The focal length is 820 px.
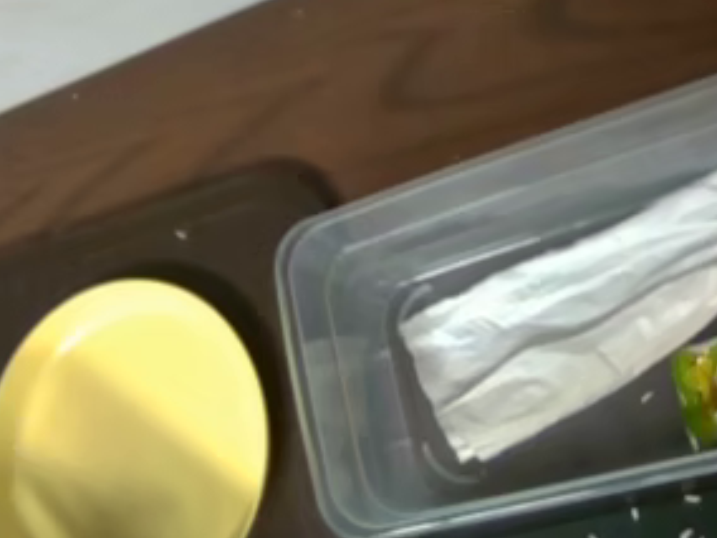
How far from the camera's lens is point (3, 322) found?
524 millimetres

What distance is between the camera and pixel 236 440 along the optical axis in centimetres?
44.1

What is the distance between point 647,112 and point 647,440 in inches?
5.76

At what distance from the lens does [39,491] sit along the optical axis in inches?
18.96

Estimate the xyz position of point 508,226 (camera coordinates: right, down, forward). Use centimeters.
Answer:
(7.1, -2.0, 38.8)

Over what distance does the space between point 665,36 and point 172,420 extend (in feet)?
1.090

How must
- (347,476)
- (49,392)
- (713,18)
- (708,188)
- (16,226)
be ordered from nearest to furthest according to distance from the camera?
(347,476)
(708,188)
(713,18)
(49,392)
(16,226)

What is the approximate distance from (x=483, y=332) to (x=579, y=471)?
7.7cm

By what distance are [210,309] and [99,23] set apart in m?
0.197

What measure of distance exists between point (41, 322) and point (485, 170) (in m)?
0.312

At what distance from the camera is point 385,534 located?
30.8 centimetres

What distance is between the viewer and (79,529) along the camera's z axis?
0.466 m

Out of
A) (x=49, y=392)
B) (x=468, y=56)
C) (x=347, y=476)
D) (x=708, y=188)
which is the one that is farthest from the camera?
(x=49, y=392)

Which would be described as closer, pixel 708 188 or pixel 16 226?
pixel 708 188

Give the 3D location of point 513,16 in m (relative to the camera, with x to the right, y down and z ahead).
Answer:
(0.085, -0.138, 0.445)

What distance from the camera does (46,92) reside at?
558mm

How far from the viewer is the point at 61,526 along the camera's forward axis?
0.470 meters

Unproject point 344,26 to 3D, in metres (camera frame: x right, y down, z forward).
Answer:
(-0.008, -0.143, 0.484)

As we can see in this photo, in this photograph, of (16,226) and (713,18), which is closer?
(713,18)

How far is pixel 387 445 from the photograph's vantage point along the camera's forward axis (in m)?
0.378

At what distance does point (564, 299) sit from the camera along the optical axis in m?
0.386

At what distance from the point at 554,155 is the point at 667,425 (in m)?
0.132

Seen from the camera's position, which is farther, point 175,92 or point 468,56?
point 175,92
